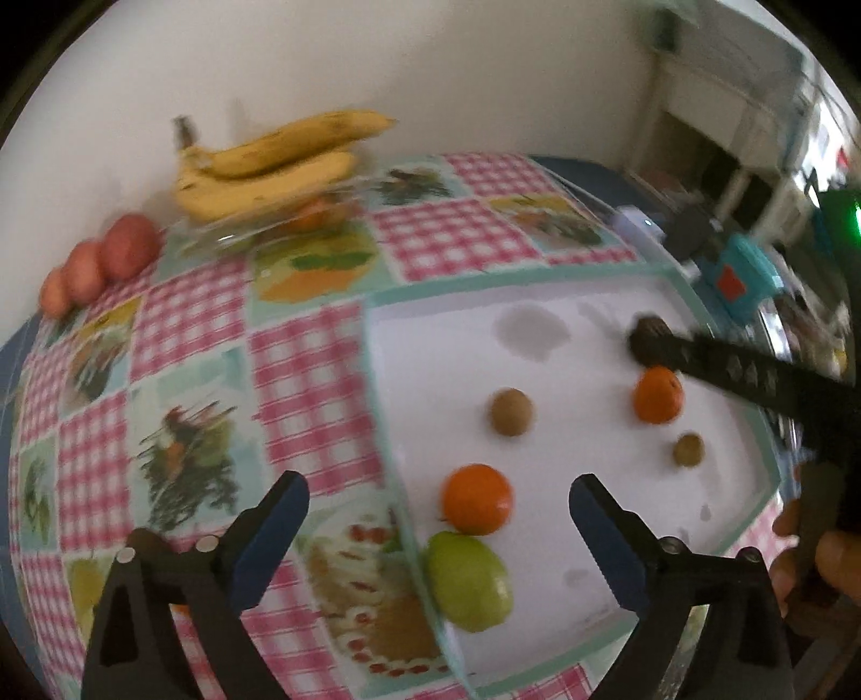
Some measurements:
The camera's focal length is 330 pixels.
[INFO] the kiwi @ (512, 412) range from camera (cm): 17.0
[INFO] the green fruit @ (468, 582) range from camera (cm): 11.8
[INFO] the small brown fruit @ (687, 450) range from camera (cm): 17.0
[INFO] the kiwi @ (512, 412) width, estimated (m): 0.025
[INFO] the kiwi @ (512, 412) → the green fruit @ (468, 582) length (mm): 88
